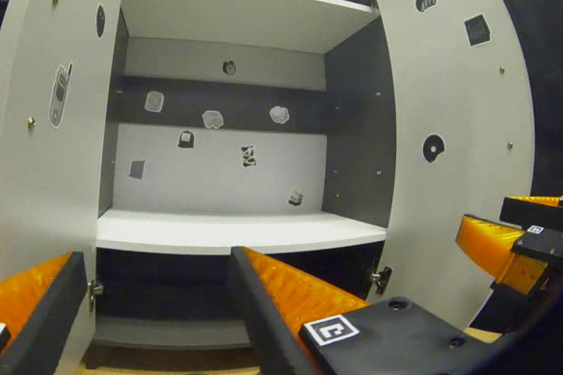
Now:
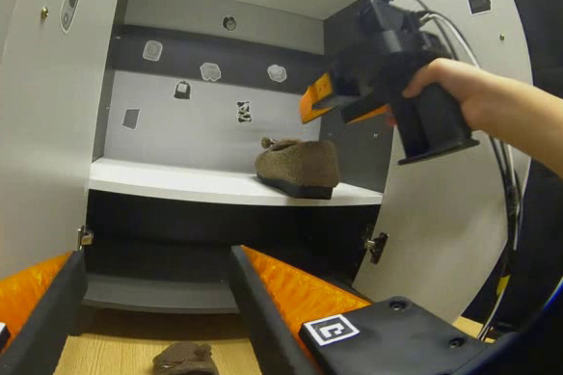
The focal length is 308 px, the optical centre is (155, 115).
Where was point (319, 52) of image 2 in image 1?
[321, 88]
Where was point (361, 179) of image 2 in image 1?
[366, 216]
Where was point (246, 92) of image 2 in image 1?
[249, 136]
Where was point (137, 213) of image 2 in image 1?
[148, 259]
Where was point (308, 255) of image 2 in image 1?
hidden
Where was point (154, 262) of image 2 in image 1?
[166, 306]
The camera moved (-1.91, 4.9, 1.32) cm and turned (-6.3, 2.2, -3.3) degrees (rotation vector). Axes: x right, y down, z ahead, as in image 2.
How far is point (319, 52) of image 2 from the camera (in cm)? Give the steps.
Match in image 1: (321, 88)
Lens distortion: too large to triangulate
Estimated depth ≈ 70.8 cm
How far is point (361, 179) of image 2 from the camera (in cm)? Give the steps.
Match in image 1: (366, 216)
Lens distortion: too large to triangulate
Estimated depth ≈ 47.2 cm
